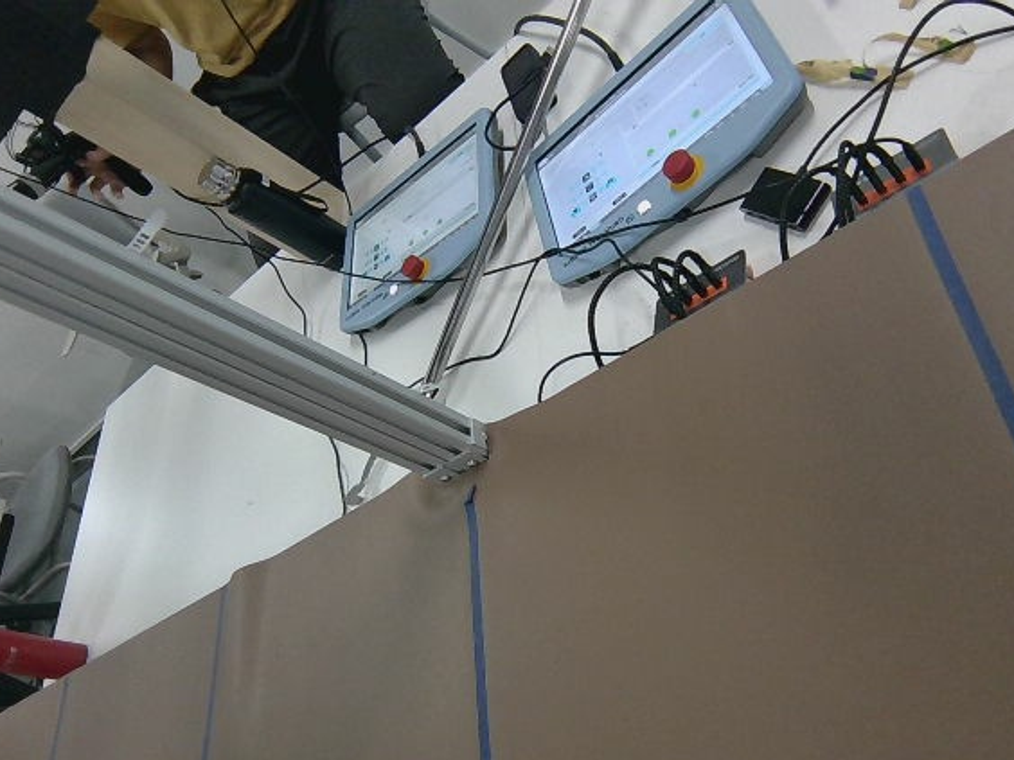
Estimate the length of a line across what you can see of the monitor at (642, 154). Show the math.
Physical size ~ 29.0 cm
Endpoints: (545, 243), (773, 36)
Size in pixels = sqrt((773 - 545)**2 + (243 - 36)**2) = 308 px
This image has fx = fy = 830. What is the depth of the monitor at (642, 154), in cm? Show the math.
Distance from the camera = focal length * physical size / size in pixels = 830 * 29.0 / 308 = 78.1 cm
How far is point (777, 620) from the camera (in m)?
0.48
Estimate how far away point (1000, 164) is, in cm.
48.6
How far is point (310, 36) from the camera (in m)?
1.44
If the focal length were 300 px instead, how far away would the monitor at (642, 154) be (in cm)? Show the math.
Distance from the camera = focal length * physical size / size in pixels = 300 * 29.0 / 308 = 28.2 cm
